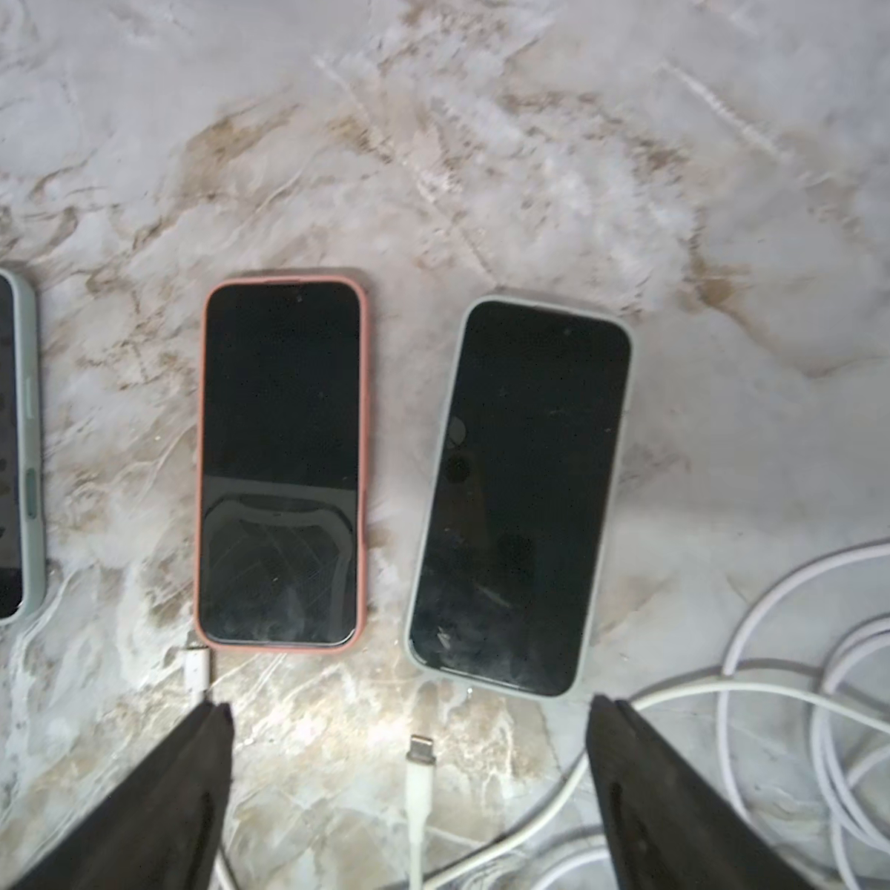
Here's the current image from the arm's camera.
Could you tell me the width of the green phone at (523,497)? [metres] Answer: 0.070 m
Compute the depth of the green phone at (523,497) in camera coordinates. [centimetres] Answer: 20.4 cm
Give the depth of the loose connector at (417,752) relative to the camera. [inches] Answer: 8.2 in
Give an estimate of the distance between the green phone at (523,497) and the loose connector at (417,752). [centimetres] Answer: 10.8 cm
